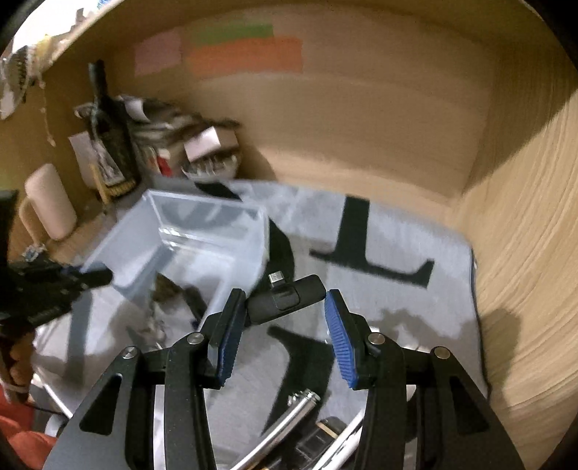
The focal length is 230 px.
Input: Range to pixel (420, 126)? A rough figure will do.
Output: 0.28 metres
Input: Which has the lower depth value, pixel (392, 319) or the bin at (202, 239)?
Output: Pixel (392, 319)
Input: Pixel (170, 161) nearer to the lens than pixel (427, 303)?
Output: No
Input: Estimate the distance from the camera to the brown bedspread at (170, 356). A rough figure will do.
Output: I can't answer that: there isn't a brown bedspread in the photo.
